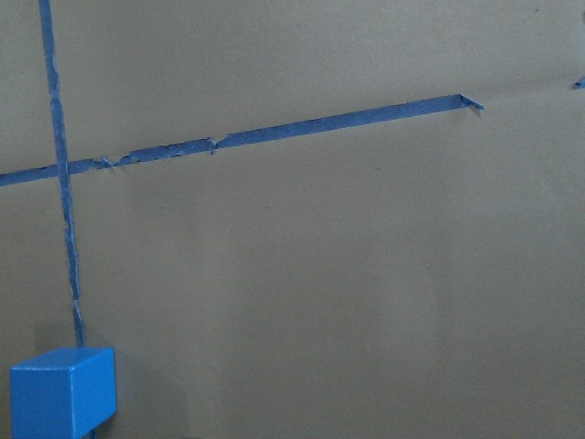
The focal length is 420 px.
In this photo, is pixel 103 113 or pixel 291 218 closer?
pixel 291 218

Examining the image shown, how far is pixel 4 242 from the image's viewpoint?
0.350m

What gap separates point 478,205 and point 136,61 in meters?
0.278

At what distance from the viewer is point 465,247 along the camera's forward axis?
0.290 metres

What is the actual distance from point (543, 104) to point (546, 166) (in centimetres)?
4.2

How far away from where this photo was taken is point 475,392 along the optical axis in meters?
0.287

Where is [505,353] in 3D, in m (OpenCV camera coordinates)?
(0.143, 0.091, 0.285)

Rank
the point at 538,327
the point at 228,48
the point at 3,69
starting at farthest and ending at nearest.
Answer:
the point at 3,69 > the point at 228,48 > the point at 538,327

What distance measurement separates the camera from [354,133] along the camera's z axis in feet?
0.997

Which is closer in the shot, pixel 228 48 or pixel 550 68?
pixel 550 68

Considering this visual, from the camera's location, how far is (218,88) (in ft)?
1.054

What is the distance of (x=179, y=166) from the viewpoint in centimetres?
32.5

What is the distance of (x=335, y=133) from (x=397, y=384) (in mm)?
183

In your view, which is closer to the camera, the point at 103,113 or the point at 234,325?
the point at 234,325

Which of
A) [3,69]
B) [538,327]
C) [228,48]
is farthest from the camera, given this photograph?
[3,69]

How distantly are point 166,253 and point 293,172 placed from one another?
0.116 metres

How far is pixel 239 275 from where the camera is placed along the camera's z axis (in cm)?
31.6

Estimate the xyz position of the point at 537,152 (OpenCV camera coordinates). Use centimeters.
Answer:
(16.4, -4.4, 28.4)

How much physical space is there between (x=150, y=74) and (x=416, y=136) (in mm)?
209

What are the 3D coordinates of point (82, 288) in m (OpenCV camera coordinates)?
(-0.168, 0.056, 0.337)

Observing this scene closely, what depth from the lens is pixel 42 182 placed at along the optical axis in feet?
1.130

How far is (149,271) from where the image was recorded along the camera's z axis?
0.328 meters

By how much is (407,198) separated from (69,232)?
26.4 centimetres
